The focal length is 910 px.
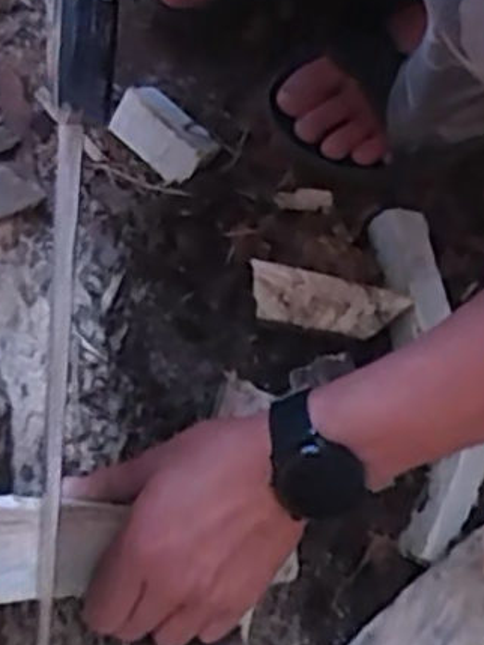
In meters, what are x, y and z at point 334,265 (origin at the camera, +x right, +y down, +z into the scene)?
(0.058, -0.037, 0.573)

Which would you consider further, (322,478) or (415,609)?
(415,609)

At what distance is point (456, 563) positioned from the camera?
522 mm

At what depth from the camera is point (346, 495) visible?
0.457 m

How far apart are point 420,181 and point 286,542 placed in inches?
10.44

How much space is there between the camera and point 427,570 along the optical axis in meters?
0.524

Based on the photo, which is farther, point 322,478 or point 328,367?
point 328,367

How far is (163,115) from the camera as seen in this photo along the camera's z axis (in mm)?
589

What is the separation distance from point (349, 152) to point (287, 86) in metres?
0.059

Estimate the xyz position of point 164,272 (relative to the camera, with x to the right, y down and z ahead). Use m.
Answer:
(-0.049, -0.032, 0.582)

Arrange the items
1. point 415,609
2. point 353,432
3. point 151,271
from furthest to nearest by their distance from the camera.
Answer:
point 151,271, point 415,609, point 353,432

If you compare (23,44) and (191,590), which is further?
(23,44)

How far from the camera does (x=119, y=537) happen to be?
1.536 feet

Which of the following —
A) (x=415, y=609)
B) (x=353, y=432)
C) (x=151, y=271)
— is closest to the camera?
(x=353, y=432)

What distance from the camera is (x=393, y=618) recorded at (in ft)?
1.672

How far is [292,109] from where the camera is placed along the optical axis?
58.3 centimetres

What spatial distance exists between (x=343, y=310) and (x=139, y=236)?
139 mm

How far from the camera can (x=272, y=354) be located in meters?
0.569

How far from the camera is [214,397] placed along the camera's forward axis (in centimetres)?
55.9

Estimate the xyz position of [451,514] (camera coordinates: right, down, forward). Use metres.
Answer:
(0.122, 0.111, 0.546)

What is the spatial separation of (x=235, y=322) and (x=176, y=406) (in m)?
0.063

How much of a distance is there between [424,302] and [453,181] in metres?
0.100

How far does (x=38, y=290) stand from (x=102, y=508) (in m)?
0.160
